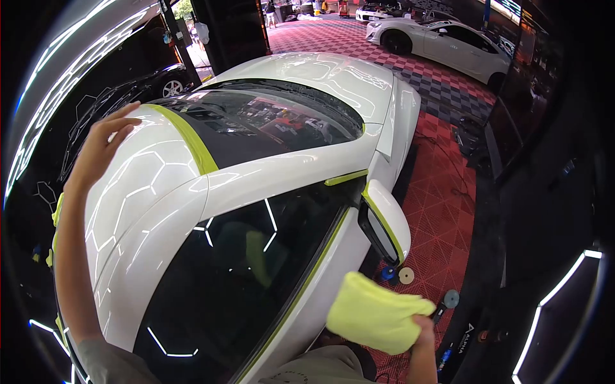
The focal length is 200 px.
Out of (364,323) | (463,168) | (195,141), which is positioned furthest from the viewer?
(463,168)

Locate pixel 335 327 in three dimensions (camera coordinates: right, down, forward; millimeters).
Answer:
(64, 283, 367)

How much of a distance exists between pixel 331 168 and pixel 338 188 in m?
0.059

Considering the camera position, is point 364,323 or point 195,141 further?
point 195,141

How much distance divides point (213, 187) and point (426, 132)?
2598 millimetres

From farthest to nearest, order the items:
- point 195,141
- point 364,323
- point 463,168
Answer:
point 463,168
point 195,141
point 364,323

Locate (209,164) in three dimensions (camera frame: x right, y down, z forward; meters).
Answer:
(-0.178, -0.065, 0.326)

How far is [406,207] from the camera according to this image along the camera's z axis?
157.9cm

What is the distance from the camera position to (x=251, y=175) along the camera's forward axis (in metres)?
0.336

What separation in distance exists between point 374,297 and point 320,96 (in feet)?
3.292

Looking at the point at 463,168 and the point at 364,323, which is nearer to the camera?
the point at 364,323

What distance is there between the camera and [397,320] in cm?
27.0

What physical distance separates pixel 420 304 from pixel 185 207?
43.5cm

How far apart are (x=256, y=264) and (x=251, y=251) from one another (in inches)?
1.63

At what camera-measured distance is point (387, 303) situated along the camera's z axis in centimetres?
27.7

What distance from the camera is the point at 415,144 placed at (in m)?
1.957

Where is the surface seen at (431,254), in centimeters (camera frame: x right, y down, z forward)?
(100.7, 44.2, 131.1)

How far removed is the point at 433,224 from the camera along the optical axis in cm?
143.7

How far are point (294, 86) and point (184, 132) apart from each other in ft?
2.850

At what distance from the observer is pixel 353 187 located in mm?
573

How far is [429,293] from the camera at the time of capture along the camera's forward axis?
115.1 centimetres

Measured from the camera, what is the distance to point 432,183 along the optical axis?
167.1 centimetres
